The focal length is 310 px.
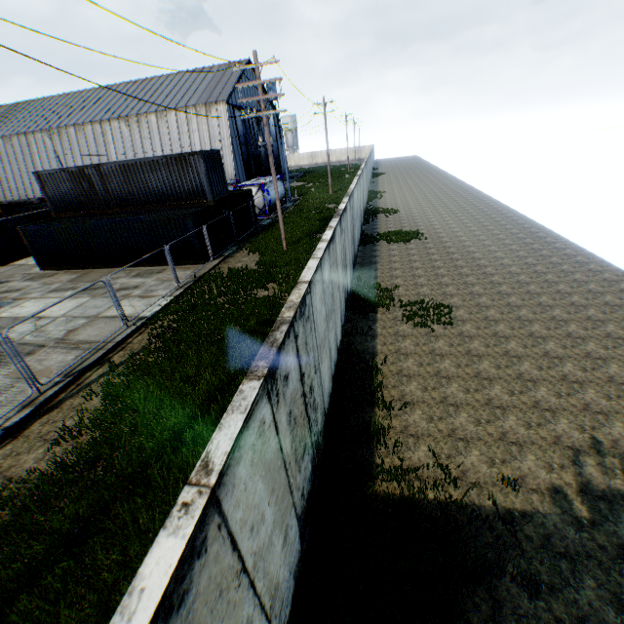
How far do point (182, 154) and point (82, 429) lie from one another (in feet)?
53.1

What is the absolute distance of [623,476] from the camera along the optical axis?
18.6ft

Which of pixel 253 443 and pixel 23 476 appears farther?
pixel 23 476

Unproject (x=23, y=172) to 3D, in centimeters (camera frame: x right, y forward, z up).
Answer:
(-4378, 4741, 2126)

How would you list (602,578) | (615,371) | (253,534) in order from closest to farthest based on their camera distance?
(253,534), (602,578), (615,371)

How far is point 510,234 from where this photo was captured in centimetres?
1811

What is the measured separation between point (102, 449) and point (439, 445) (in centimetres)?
727

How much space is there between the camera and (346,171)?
6134 cm

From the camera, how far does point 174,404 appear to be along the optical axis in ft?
26.9

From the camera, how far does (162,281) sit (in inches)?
667

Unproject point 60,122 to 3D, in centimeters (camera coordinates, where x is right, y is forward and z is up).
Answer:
(-3641, 4525, 2750)

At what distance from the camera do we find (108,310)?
14.3m

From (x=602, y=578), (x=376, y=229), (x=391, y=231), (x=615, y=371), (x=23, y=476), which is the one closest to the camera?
(x=602, y=578)

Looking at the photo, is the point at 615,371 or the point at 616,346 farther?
the point at 616,346

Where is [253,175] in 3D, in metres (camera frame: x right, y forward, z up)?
(-8.93, 48.00, 20.92)

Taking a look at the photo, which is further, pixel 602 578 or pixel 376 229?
pixel 376 229

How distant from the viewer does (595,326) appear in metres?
9.65

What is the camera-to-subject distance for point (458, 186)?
33812 mm

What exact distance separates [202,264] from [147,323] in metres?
6.86

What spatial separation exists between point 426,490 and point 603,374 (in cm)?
586

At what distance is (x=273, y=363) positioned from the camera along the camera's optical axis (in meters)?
3.56

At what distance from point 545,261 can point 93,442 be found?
1820 cm

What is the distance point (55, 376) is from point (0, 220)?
925 inches
